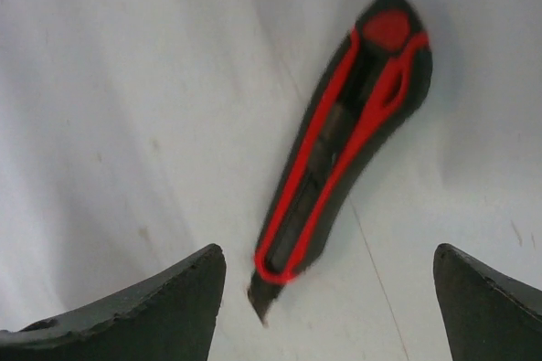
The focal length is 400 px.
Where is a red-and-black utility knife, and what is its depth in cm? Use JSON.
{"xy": [370, 92], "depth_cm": 16.0}
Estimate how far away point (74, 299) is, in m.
0.36
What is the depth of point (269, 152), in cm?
20.6
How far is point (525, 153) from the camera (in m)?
0.15
